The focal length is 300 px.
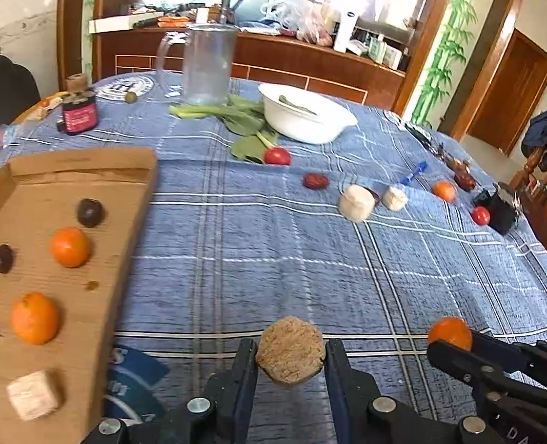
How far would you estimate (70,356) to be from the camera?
151mm

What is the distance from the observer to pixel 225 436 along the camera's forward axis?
6.0cm

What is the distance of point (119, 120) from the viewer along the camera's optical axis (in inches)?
16.16

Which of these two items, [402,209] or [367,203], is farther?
[402,209]

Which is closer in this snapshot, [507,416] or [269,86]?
[507,416]

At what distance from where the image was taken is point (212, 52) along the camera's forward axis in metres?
0.394

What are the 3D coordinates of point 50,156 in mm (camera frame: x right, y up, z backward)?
(-246, 83, -260)

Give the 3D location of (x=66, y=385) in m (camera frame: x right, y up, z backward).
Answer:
(-0.135, -0.096, -0.136)

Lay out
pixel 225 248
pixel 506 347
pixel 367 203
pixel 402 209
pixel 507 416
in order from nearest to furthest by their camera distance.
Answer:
1. pixel 507 416
2. pixel 506 347
3. pixel 225 248
4. pixel 367 203
5. pixel 402 209

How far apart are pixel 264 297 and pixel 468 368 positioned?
0.494 feet

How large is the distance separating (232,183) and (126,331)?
19.2 cm

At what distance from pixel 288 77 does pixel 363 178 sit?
71.0 cm

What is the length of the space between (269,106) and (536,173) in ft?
10.958

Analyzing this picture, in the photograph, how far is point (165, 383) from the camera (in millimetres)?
158

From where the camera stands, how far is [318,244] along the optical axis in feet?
0.893

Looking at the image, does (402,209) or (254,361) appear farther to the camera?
(402,209)

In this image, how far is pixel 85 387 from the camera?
139 mm

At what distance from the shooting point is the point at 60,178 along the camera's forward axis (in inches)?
10.90

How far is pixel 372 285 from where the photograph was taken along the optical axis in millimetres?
250

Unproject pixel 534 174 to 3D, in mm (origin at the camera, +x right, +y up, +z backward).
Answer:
(2753, 653, -2289)

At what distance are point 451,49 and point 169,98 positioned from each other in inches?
39.95

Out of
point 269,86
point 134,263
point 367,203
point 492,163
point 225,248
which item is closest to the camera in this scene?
point 134,263

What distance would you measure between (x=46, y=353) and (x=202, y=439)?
167 mm
